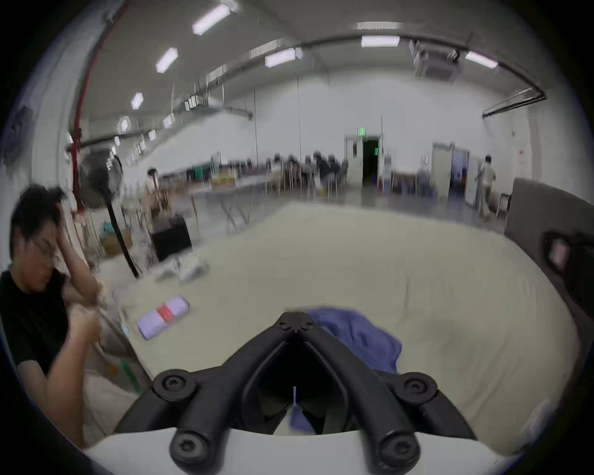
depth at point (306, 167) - 513 cm
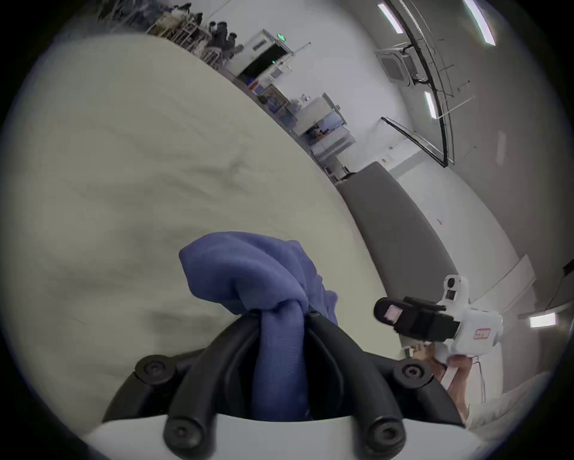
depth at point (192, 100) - 32 cm
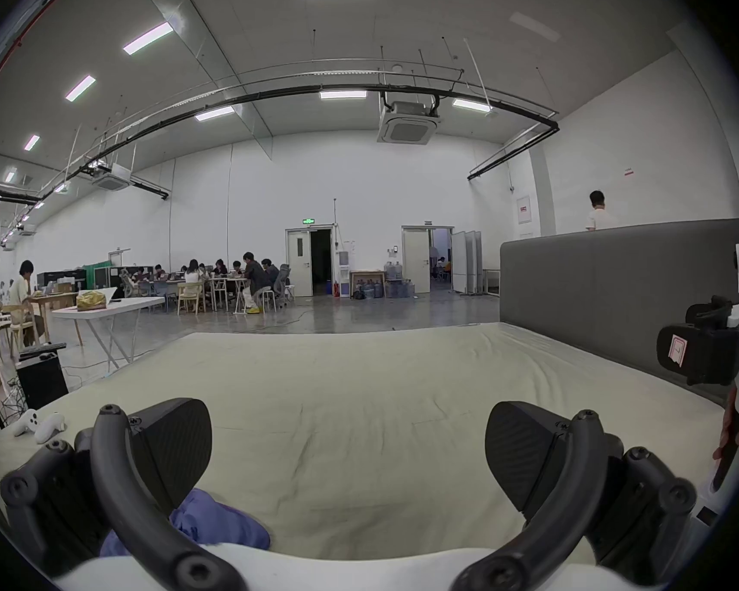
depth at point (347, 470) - 38 cm
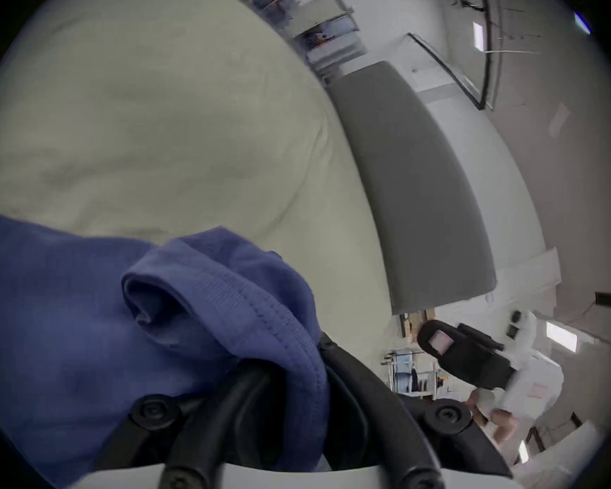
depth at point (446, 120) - 539 cm
